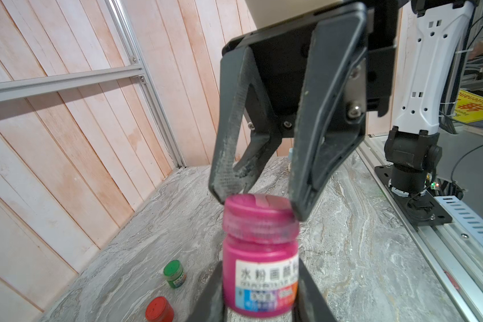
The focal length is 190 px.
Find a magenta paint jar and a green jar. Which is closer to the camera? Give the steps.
Magenta paint jar: pixel (247, 285), depth ≈ 6.8 cm
Green jar: pixel (173, 271), depth ≈ 35.6 cm
Depths: 6.8 < 35.6
Closer: magenta paint jar
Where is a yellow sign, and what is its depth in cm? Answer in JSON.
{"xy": [476, 108], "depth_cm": 68.5}
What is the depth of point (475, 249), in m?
0.31
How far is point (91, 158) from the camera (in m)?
0.51
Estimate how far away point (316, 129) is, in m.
0.07
